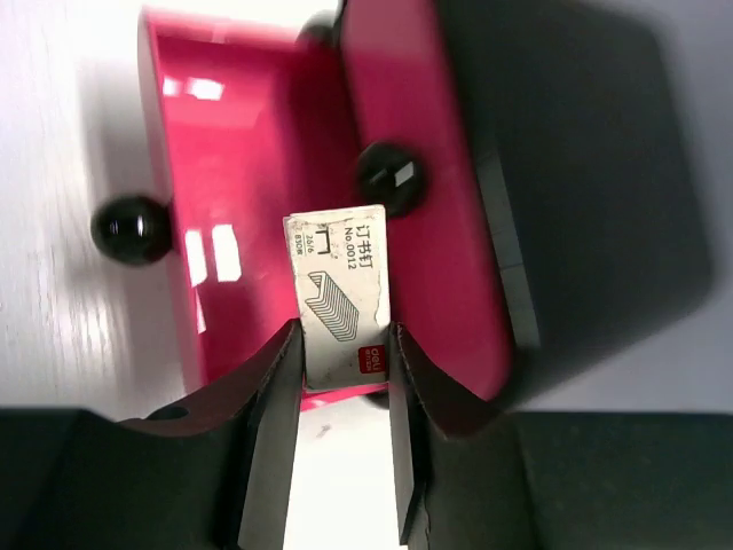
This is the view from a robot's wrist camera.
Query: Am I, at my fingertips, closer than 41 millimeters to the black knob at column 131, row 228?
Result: Nope.
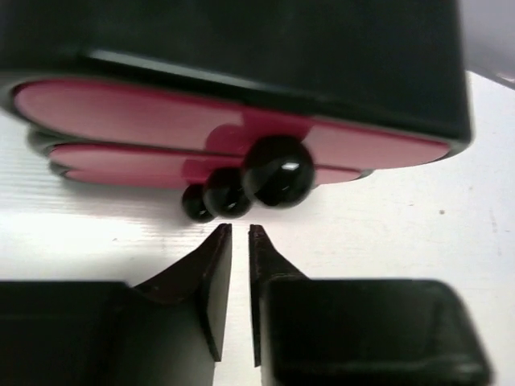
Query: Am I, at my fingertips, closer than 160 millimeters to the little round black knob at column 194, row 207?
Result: Yep.
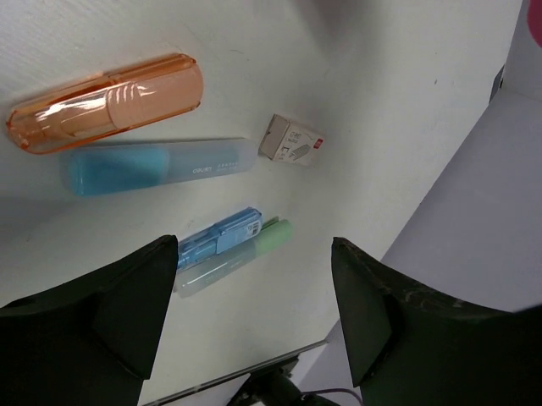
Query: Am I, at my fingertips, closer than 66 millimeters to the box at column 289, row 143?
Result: Nope.
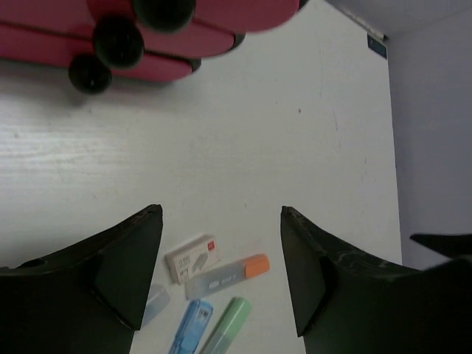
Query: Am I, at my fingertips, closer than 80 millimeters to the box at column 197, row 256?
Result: Nope.
